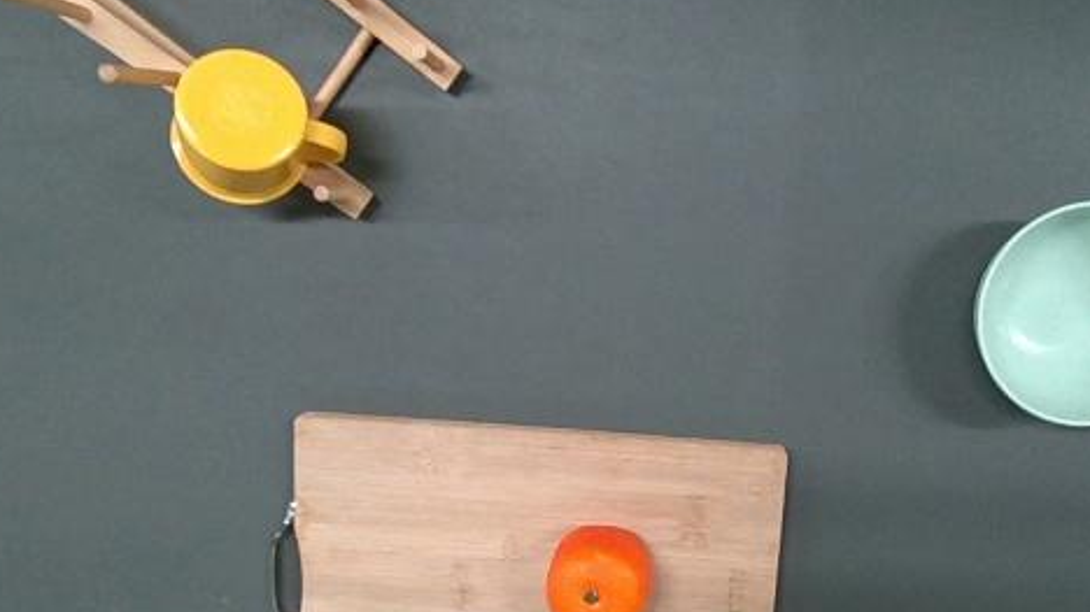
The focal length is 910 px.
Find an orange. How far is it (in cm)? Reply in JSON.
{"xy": [602, 564], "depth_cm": 55.6}
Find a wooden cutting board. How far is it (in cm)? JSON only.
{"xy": [432, 524], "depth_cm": 61.6}
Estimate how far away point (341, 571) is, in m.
0.625
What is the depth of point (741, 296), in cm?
59.3
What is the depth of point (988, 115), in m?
0.569
